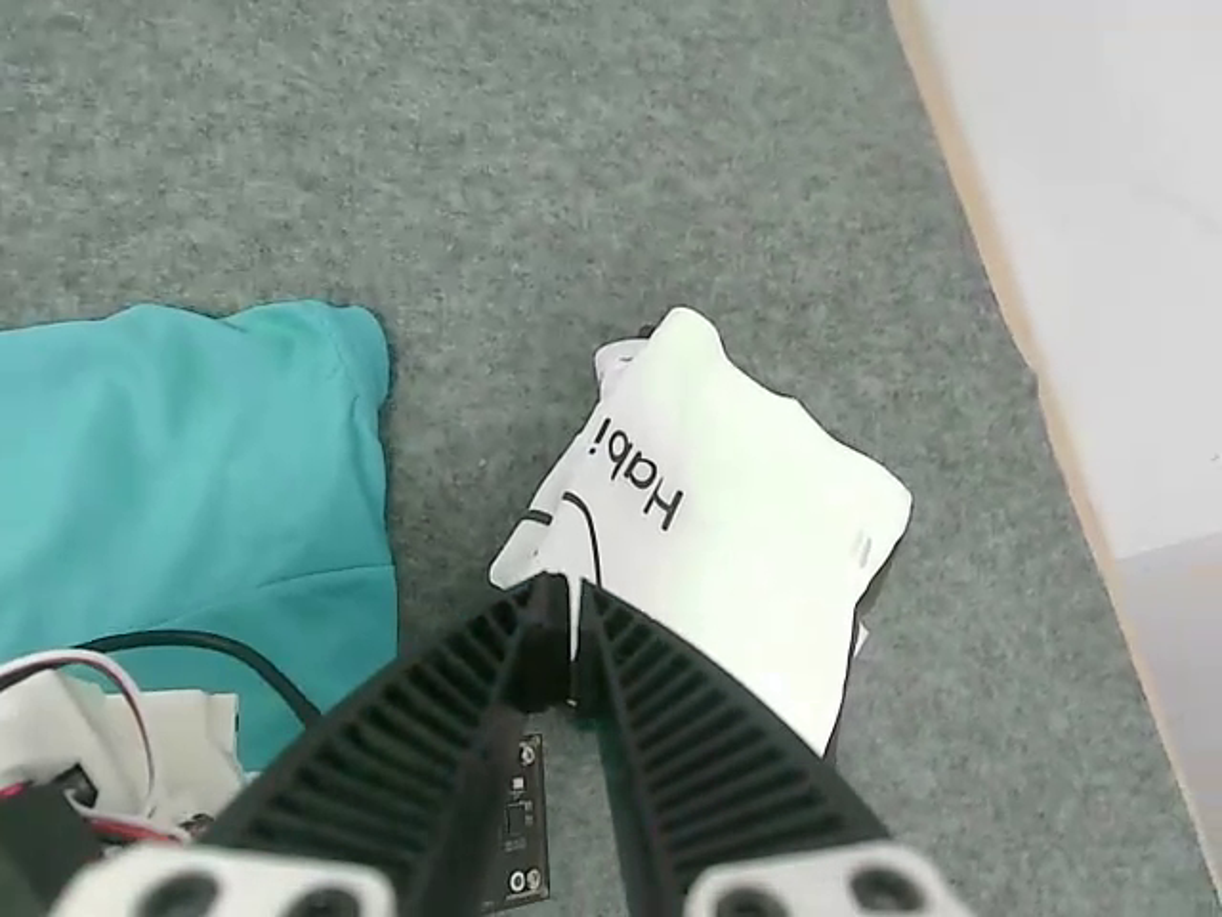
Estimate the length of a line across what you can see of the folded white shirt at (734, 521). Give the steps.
Actual size: about 13.9 cm
Edge pixels: (575, 438), (868, 591)
Size in the image = sqrt((868 - 575)^2 + (591 - 438)^2) = 331 px
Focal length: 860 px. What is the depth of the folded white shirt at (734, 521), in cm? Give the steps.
Depth = focal length * actual size / size in the image = 860 * 13.9 / 331 = 36.1 cm
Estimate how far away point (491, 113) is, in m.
0.44
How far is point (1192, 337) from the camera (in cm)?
44.0
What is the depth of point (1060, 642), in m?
0.44
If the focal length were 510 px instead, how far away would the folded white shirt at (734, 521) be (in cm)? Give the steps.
Depth = focal length * actual size / size in the image = 510 * 13.9 / 331 = 21.4 cm
